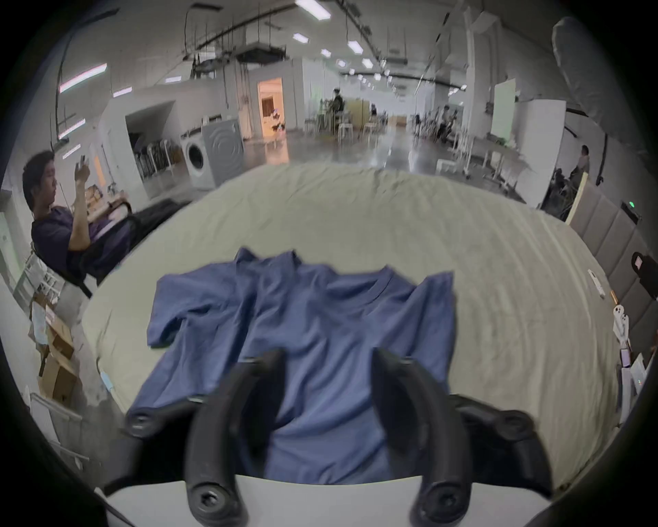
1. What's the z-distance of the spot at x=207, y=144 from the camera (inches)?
Close to 64.0 inches.
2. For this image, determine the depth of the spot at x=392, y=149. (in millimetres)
I'd estimate 3292 millimetres.
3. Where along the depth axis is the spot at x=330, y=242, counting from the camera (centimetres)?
The spot at x=330, y=242 sits about 40.6 centimetres away.
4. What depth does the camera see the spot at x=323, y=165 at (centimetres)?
The spot at x=323, y=165 sits about 84.3 centimetres away.
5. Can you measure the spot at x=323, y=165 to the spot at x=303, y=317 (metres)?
It's about 0.785 metres.
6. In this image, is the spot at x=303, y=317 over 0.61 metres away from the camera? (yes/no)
no
